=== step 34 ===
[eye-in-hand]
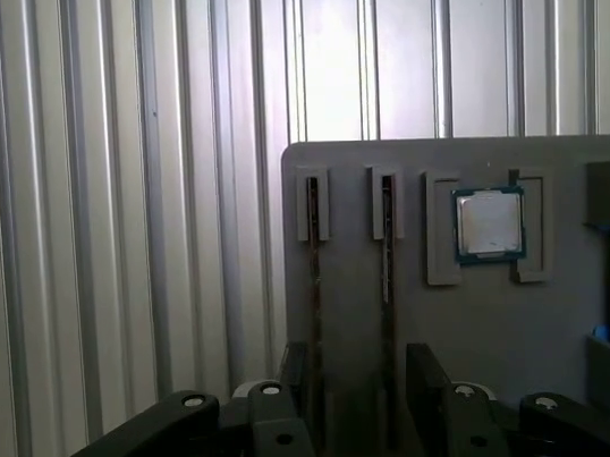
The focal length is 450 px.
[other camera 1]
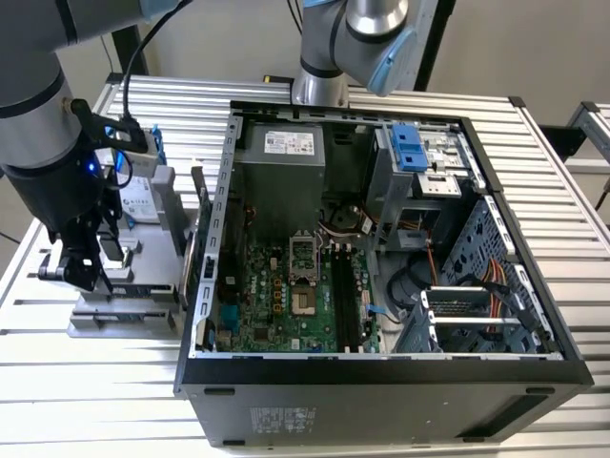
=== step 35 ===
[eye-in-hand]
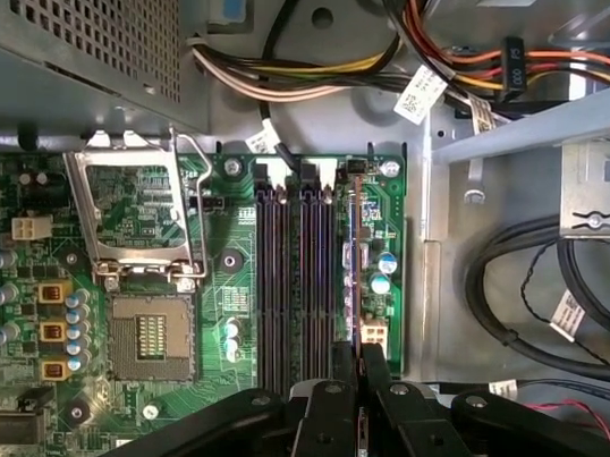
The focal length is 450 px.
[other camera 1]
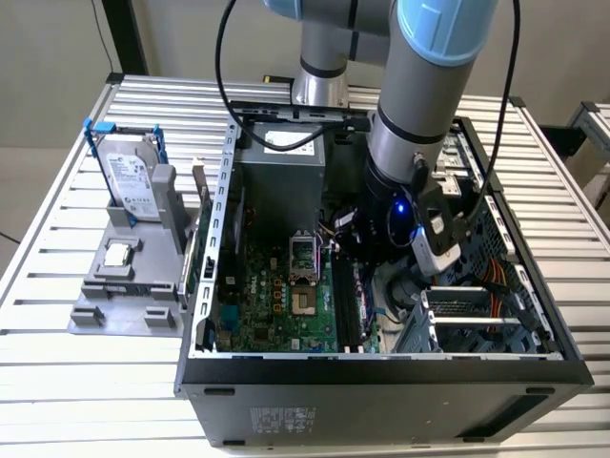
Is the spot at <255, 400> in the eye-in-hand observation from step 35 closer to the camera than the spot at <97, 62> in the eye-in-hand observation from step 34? Yes
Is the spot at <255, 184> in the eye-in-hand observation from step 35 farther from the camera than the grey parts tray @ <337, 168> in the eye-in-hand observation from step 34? No
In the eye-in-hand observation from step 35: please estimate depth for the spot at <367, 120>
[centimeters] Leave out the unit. 21.2
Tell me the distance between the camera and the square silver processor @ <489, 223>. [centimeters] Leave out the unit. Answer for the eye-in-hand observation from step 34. 22.1
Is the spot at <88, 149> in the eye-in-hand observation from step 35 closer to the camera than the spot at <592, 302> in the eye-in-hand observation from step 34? Yes
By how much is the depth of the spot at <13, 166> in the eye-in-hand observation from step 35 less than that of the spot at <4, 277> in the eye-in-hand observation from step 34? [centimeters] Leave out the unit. 4.2
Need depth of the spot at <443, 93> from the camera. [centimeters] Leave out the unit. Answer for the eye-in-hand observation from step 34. 23.5
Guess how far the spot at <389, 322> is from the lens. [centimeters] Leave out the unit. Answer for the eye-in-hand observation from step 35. 21.0
